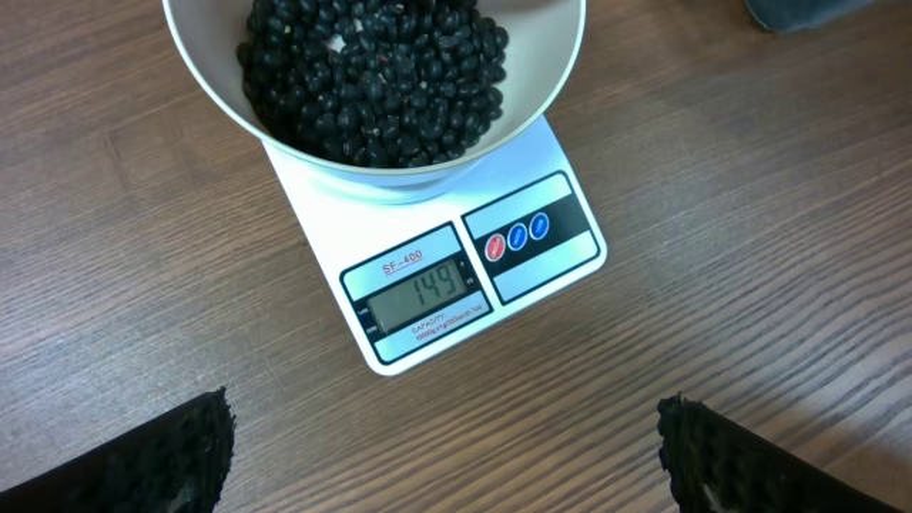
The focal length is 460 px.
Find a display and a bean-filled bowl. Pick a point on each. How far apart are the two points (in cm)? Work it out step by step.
Display: at (435, 285), depth ≈ 25.5 cm
Bean-filled bowl: at (385, 87), depth ≈ 23.5 cm
Gap across the image ≈ 10.5 cm
Depth gap = 25.5 - 23.5 = 2.0 cm
Distance = √(gap across the image² + depth gap²) = √(10.5² + 2.0²) = 10.7 cm
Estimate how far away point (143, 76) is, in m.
0.267
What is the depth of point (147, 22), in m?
0.271
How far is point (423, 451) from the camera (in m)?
0.260
